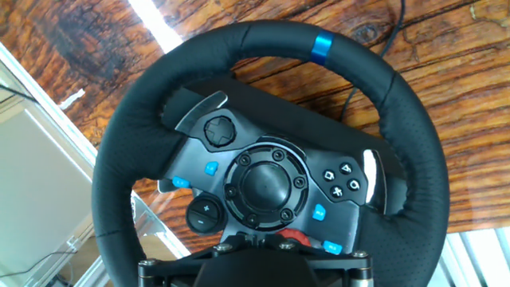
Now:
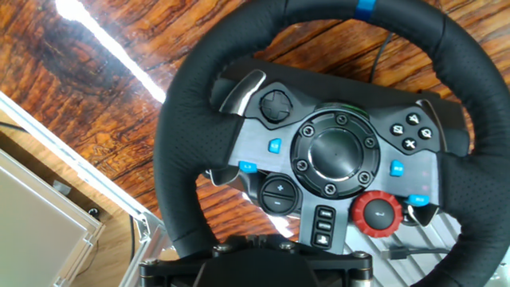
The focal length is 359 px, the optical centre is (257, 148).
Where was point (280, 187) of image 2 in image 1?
[206, 208]
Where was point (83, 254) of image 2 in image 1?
hidden
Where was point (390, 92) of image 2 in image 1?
[352, 134]
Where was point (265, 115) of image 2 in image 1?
[208, 137]
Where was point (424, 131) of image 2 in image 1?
[352, 183]
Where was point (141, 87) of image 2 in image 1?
hidden
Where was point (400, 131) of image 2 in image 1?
[330, 177]
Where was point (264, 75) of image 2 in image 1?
[226, 98]
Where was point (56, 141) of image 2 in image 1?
[64, 118]
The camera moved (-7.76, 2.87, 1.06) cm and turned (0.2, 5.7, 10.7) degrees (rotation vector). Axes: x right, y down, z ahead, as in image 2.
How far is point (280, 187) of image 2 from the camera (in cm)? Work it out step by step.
Match in image 1: (206, 208)
Lens distortion: small
With the camera's turn undone = (206, 208) rotated by (-0.2, -5.7, -10.7) degrees = (182, 222)
Shift in x = 182 - 280 = -98 px
Pixels from centre = 182 - 257 = -75 px
Depth = (focal length * move right - pixels from centre * move ahead) / shift = (359 * (-7.76) - (-75) * 1.06) / (-98) = (-2785.84 - (-79.5)) / (-98) = -2706.34 / (-98) = 27.6 cm
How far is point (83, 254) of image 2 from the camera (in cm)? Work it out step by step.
Match in image 1: hidden, so can't triangulate
Estimated depth: about 203.1 cm
